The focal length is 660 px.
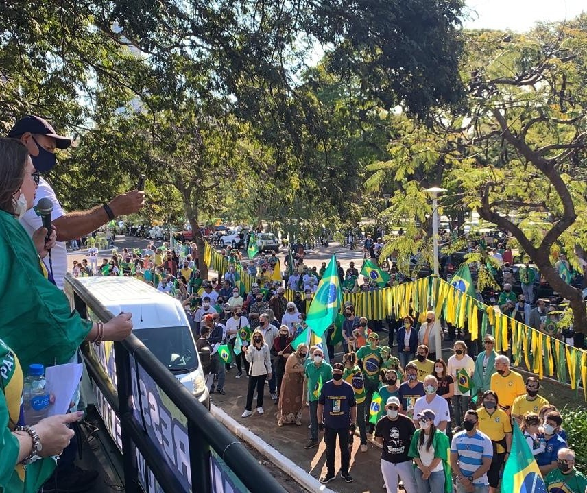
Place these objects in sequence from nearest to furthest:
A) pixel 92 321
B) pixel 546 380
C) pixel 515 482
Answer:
pixel 92 321
pixel 515 482
pixel 546 380

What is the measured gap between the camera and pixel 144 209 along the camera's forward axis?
13.4m

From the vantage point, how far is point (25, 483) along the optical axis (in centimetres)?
182

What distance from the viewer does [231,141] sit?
1195cm

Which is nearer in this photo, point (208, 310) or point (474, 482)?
point (474, 482)

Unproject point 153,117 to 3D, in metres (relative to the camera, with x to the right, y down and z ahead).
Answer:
(-2.46, -2.26, 11.51)

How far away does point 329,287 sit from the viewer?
12.4m

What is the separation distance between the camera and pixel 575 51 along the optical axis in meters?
13.6

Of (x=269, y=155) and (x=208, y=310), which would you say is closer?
(x=269, y=155)

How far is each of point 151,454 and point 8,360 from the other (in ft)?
3.37

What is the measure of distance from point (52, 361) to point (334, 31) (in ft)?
27.4

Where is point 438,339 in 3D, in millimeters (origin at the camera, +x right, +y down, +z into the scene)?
(2684, 1713, 12125)

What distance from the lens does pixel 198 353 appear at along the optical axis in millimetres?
9430

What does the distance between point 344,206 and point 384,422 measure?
347 cm

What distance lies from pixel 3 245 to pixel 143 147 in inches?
406

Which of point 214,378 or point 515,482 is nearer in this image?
point 515,482

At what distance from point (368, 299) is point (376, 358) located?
15.1 ft

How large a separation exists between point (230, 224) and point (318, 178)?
45588 mm

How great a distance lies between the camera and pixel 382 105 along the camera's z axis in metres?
10.5

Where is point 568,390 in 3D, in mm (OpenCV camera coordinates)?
(5502, 2878, 13094)

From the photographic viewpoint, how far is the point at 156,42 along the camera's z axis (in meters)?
9.51

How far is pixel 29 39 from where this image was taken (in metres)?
9.70

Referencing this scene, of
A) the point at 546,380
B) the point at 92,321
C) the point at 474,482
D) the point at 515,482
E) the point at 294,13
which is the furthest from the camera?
the point at 546,380
